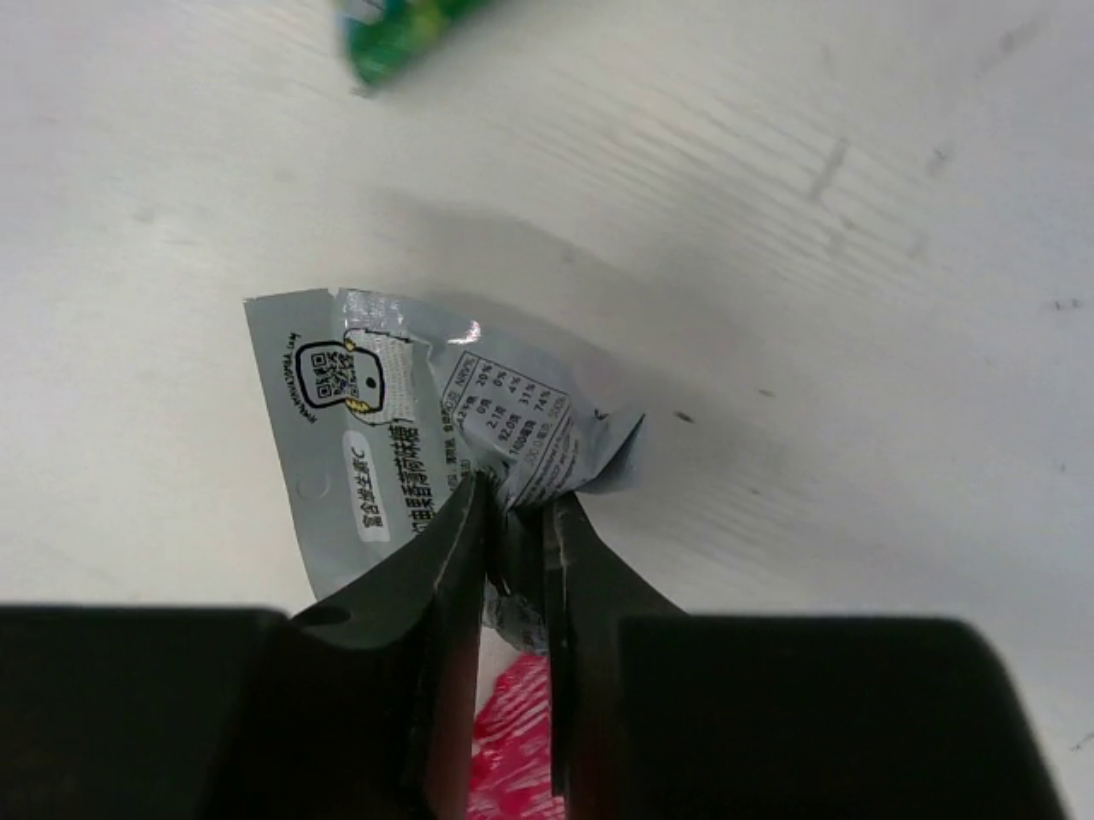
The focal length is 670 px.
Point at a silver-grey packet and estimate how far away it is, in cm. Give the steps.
Pixel: (397, 397)
Endpoints: (279, 450), (575, 381)
Size in the image = sqrt((575 - 279)^2 + (450 - 381)^2) = 304 px
True size ≈ 6.6 cm
Depth = focal length * true size / size in the image = 670 * 6.6 / 304 = 14.5 cm
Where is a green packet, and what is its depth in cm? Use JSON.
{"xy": [385, 33], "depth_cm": 15.7}
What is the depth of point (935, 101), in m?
0.149
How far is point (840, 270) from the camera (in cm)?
16.3
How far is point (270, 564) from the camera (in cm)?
22.0
